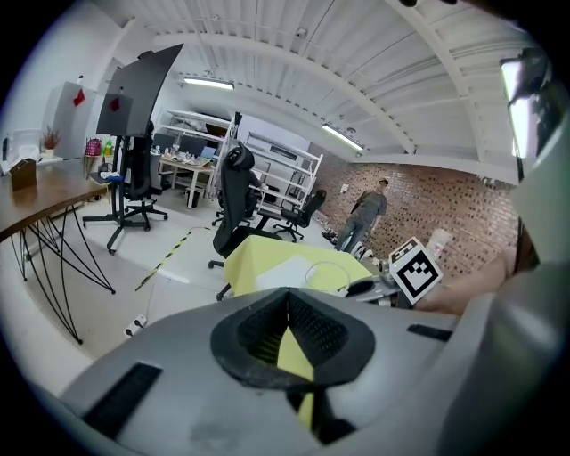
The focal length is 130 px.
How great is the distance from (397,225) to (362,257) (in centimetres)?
95.4

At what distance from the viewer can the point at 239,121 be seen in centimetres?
474.4

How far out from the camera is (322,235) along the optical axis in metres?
3.548

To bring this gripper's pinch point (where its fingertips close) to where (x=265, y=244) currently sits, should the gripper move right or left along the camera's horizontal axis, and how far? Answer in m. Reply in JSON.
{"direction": "left", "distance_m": 0.088}

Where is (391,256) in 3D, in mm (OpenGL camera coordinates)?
(189, -62, -200)

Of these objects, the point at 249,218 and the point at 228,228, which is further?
the point at 249,218

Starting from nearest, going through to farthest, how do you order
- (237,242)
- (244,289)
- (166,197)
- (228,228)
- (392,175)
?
1. (244,289)
2. (228,228)
3. (237,242)
4. (166,197)
5. (392,175)

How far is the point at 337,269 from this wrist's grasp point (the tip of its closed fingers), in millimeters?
497

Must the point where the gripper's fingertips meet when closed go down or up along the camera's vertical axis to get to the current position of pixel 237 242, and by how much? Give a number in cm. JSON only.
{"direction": "down", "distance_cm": 10.6}

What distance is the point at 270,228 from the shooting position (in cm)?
260.9

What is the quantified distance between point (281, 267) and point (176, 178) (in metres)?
4.042

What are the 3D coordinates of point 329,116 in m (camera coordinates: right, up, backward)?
(1.051, 2.537, -2.626)

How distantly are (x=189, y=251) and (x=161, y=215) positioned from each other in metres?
0.899

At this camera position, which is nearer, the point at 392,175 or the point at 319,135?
the point at 392,175

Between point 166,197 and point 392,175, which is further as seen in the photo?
point 392,175

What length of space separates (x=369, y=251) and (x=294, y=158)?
3.791m

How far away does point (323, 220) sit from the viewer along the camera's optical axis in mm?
4430

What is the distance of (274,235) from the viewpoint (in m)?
1.296

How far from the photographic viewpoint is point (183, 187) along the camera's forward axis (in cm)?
292.0

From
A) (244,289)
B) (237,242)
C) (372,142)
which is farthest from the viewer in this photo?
(372,142)

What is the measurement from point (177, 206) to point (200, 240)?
42.63 inches

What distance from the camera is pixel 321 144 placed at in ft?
11.504

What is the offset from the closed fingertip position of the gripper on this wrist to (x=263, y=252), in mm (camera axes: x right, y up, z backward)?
(-88, -53, -352)

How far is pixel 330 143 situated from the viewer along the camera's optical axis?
3498mm

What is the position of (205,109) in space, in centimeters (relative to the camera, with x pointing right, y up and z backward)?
(-258.7, 364.6, -314.7)

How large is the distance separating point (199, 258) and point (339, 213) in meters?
3.797

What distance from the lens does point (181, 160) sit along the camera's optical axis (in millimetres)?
1847
